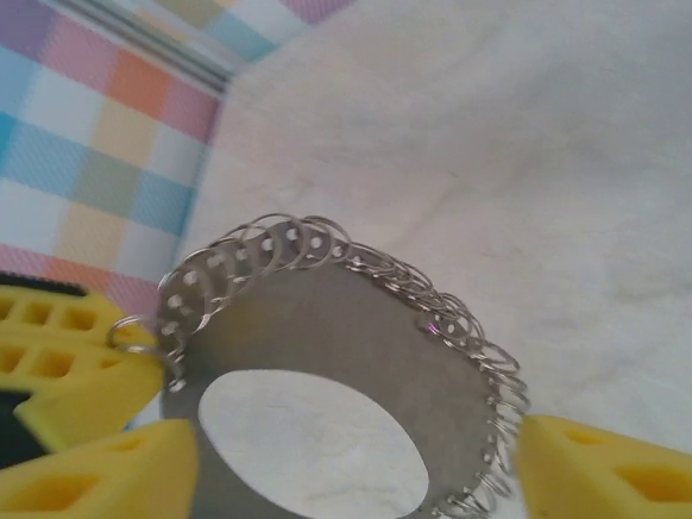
Between pixel x=495, y=87 and pixel x=465, y=438, what's closest to the camera? pixel x=465, y=438
Between pixel x=39, y=230 and pixel x=162, y=63, what's closest to the camera? pixel x=39, y=230
Between pixel x=400, y=137 and pixel x=114, y=152, what's closest to the camera? pixel x=400, y=137
200 millimeters: is pixel x=326, y=445 farther than that from the camera? yep
I'd like to know the distance between pixel x=39, y=230 and pixel x=114, y=152. [mm] 162
Straight-line distance, pixel x=465, y=438 to pixel x=495, y=87, in mm? 274
